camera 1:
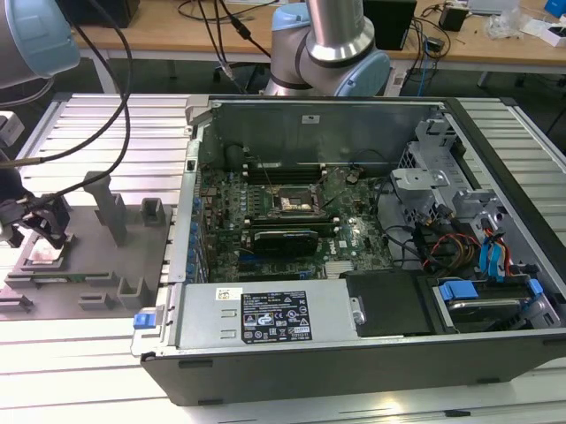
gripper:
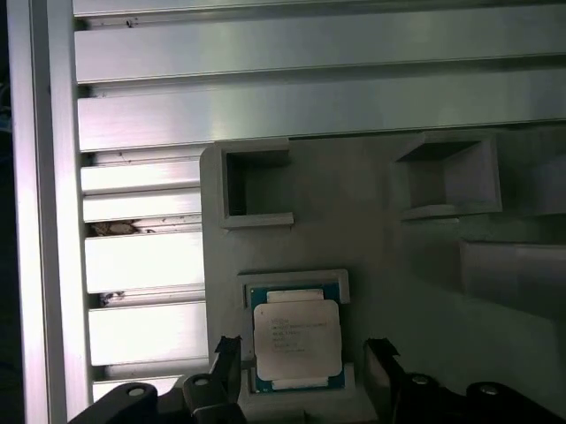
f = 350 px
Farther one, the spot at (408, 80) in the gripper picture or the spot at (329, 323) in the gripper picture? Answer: The spot at (408, 80) in the gripper picture, by depth.
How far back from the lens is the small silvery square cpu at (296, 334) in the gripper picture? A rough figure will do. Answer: I'd estimate 17 cm.
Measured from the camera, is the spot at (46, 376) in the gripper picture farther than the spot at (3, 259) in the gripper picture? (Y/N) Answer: N
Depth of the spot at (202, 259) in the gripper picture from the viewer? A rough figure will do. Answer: That's 19 cm.
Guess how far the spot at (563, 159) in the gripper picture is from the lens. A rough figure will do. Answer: Depth: 17 cm.
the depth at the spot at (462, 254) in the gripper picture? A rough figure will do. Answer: Maybe 19 cm.
